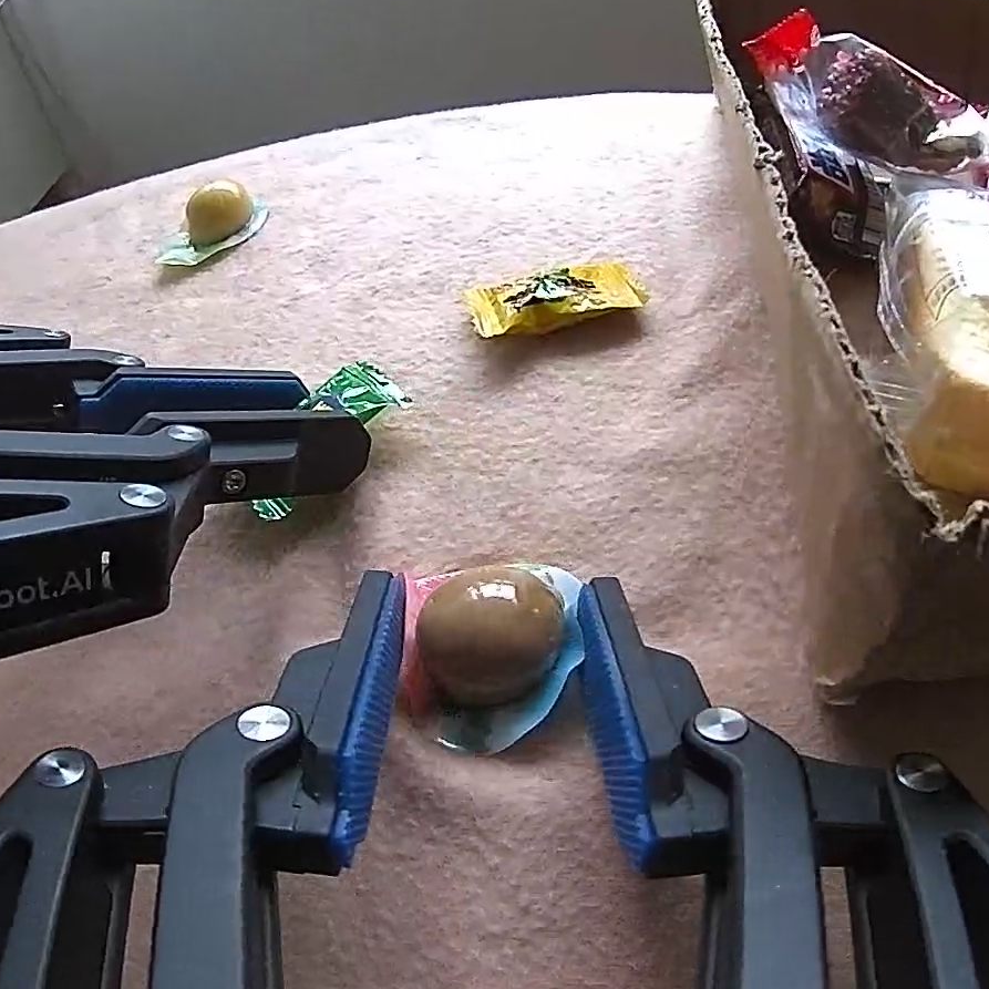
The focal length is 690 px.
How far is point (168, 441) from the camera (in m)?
0.11
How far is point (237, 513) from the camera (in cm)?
15.9
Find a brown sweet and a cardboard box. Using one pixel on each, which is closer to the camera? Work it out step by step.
Brown sweet: at (493, 624), depth ≈ 11.2 cm
Cardboard box: at (918, 589), depth ≈ 6.8 cm
Compare the depths: 6.8 < 11.2
Answer: cardboard box
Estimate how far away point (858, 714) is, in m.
0.10
